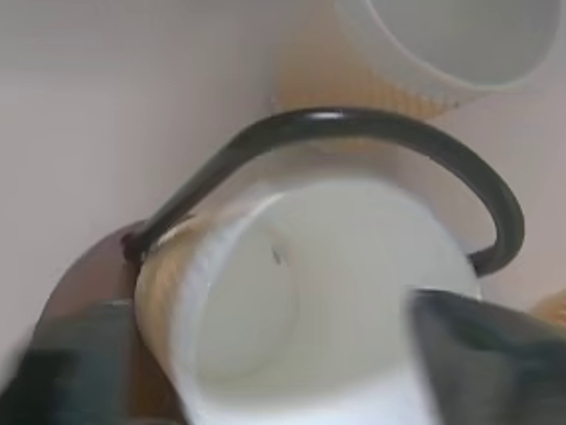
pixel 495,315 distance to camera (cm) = 9.3
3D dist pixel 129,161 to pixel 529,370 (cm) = 21.1
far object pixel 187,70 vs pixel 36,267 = pixel 187,70
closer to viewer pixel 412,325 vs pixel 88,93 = pixel 412,325
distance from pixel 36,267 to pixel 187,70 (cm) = 9.4
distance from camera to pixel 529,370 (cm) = 7.9
